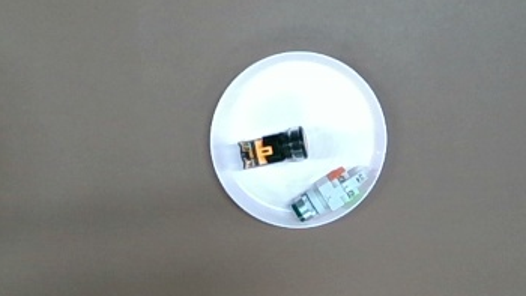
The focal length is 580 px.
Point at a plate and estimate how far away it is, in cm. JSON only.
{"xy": [299, 89], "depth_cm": 61.3}
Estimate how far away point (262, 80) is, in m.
0.611
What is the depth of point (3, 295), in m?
0.652
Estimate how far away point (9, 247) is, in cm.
64.4
